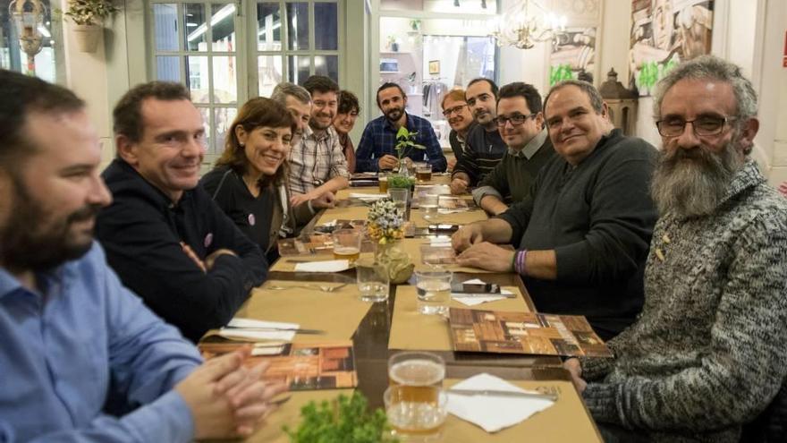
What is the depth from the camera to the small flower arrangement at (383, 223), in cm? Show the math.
Opposite edges: (386, 197), (386, 244)
Actual size across the line of sight: about 14.7 cm
Apparent size = 244 - 197 = 47 px
Focal length: about 680 px
Distance from the camera = focal length * actual size / apparent size = 680 * 14.7 / 47 = 212.7 cm
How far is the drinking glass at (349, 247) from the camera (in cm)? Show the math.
Opposite edges: (351, 228), (351, 262)
Actual size across the line of sight: about 12.2 cm
Apparent size = 262 - 228 = 34 px
Distance from the camera = focal length * actual size / apparent size = 680 * 12.2 / 34 = 244.0 cm
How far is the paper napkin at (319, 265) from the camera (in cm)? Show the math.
Opposite edges: (294, 267), (350, 265)
Actual size across the line of sight: about 19.2 cm
Apparent size = sqrt((350 - 294)^2 + (267 - 265)^2) = 56 px
Distance from the camera = focal length * actual size / apparent size = 680 * 19.2 / 56 = 233.1 cm
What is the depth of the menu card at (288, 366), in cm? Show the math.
Opposite edges: (203, 355), (354, 358)
Actual size across the line of sight: about 32.3 cm
Apparent size = sqrt((354 - 203)^2 + (358 - 355)^2) = 151 px
Distance from the camera = focal length * actual size / apparent size = 680 * 32.3 / 151 = 145.5 cm
